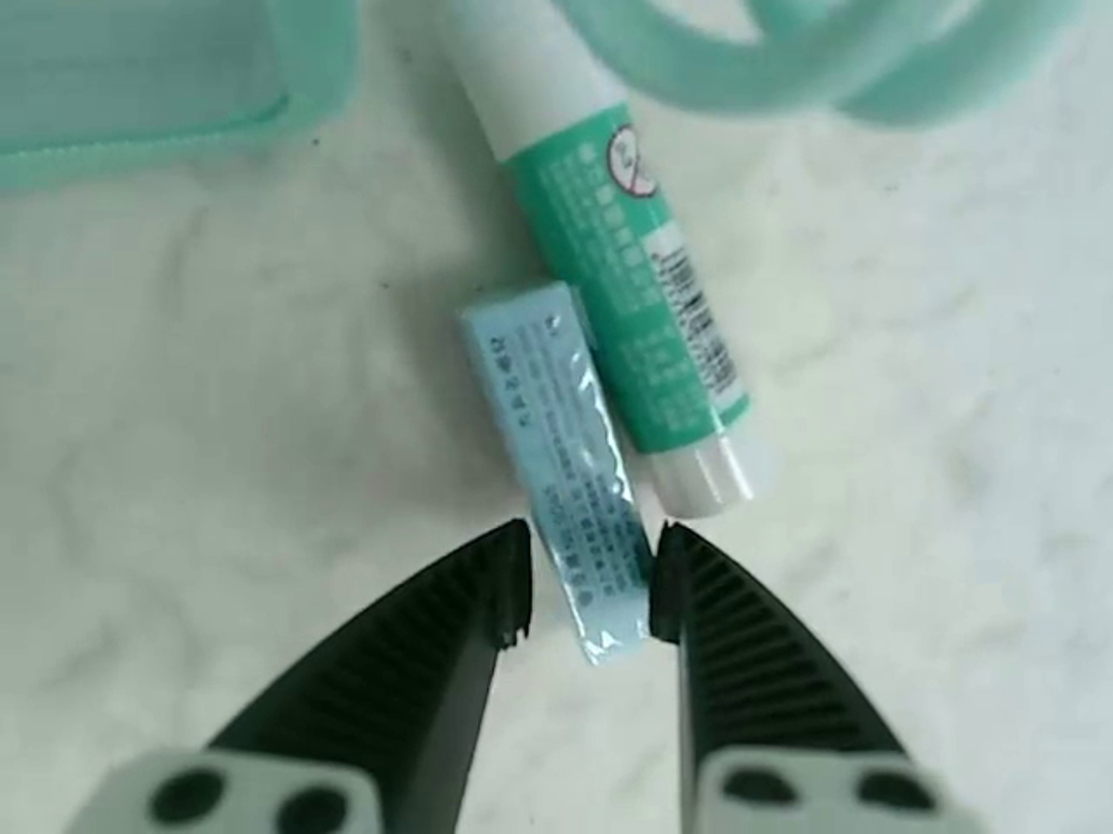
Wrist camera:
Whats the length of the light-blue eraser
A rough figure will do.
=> 63 millimeters
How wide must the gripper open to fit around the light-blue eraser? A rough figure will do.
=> 17 millimeters
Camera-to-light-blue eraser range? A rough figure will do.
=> 128 millimeters
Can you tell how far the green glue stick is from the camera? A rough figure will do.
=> 126 millimeters
